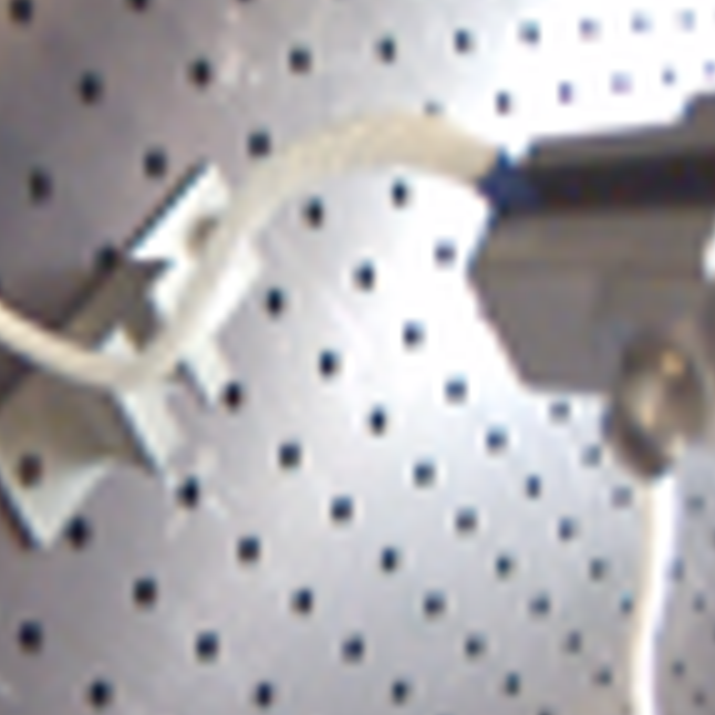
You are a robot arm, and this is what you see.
[request] Give me the depth of the point at (129, 668).
[reply] 29.4 cm.
[request] What's the camera depth reading for the point at (419, 77)?
[reply] 35.2 cm.
[request] I want to know how far the point at (388, 326) is from the camera.
[reply] 34.8 cm.
[request] Camera-to-point at (357, 709) range?
[reply] 34.7 cm.
[request] Camera-to-point at (212, 388) range?
[reply] 27.5 cm.
[request] Give me the range from the camera to the point at (419, 626).
[reply] 36.3 cm.
[request] how far away is the point at (481, 637) from the camera in this shot
[reply] 38.3 cm.
[request] Can you estimate how far the point at (357, 709) is from the point at (212, 388)?
[reply] 11.4 cm.
